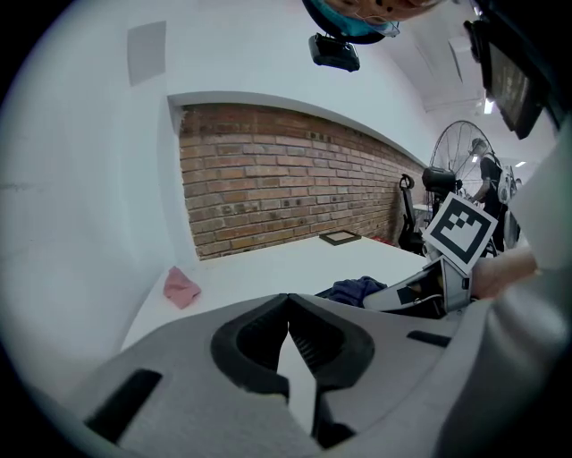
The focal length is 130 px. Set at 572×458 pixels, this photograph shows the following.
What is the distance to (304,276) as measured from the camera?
32.5cm

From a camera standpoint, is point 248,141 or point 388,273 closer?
point 388,273

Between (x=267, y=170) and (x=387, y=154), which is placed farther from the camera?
(x=387, y=154)

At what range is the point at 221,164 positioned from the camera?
565 mm

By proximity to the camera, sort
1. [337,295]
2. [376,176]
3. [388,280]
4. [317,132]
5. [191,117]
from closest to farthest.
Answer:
[337,295], [388,280], [191,117], [317,132], [376,176]

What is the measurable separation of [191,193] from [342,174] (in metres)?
0.944

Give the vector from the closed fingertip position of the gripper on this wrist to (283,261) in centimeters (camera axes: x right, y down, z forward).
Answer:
(-1.6, 4.9, 29.9)

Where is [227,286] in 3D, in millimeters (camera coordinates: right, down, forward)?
(-144, 142, 298)

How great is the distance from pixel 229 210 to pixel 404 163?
2123mm

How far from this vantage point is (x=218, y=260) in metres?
0.429

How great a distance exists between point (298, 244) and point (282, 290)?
0.872ft

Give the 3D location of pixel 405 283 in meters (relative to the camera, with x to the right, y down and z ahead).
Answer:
(0.138, 0.063, 0.120)

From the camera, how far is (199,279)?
1.059 ft

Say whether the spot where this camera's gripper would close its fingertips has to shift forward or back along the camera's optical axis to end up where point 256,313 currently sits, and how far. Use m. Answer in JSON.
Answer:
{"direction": "back", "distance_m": 0.040}

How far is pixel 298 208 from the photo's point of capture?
0.792 meters

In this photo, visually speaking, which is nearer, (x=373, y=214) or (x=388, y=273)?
(x=388, y=273)

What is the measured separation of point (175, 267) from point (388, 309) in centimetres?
44.7

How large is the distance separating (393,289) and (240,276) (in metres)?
0.332

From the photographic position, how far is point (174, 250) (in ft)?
1.283

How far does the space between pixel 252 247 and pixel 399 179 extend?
1.846m

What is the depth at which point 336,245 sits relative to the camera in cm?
49.8

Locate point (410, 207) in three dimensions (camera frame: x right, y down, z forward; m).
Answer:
(1.254, -0.209, 1.065)

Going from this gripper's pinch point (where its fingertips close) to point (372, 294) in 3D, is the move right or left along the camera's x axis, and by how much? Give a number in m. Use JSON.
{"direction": "right", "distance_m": 0.110}

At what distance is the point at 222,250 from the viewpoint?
2.124 feet

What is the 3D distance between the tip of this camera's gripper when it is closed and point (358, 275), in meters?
0.268

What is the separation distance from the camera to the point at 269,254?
18.26 inches

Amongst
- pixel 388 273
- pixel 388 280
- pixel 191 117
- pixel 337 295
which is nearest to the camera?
pixel 337 295
